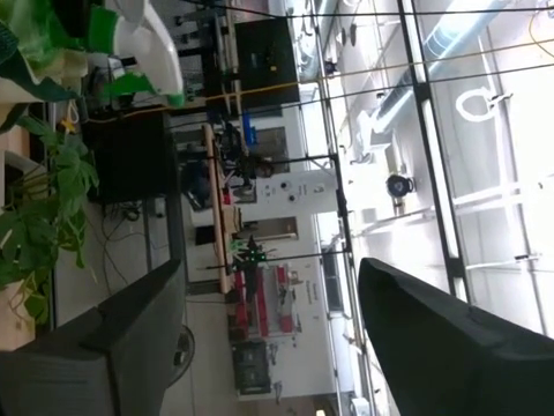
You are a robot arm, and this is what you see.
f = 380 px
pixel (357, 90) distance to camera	3.942 m.
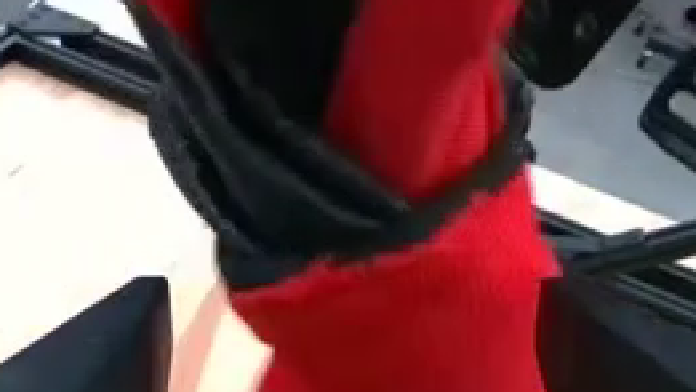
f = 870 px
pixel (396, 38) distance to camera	0.096 m.
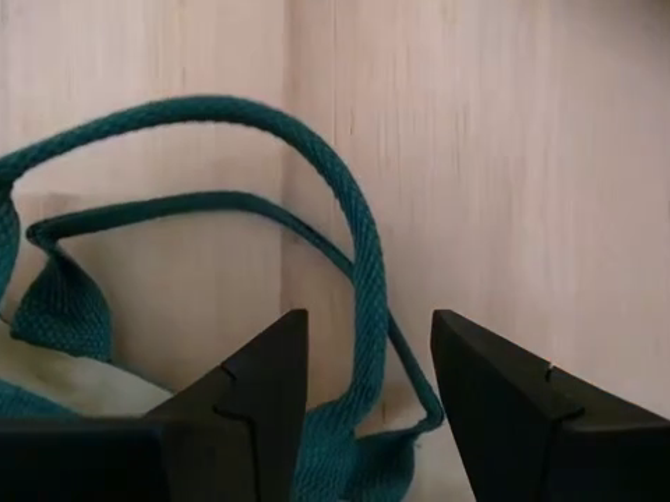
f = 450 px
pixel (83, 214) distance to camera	0.148 m.
